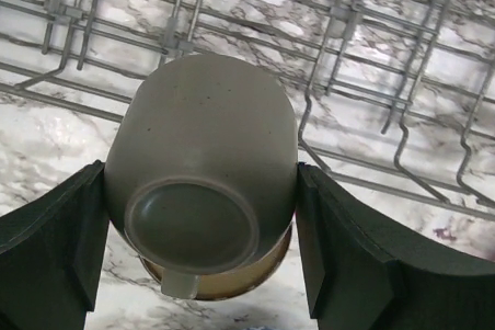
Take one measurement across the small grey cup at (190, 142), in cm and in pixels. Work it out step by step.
True span: about 6.8 cm
Opposite edges: (152, 75), (256, 260)
Apparent span = sqrt((256 - 152)^2 + (260 - 75)^2) = 212 px
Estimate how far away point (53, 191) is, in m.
0.113
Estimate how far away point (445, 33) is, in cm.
34.8
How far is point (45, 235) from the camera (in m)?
0.090
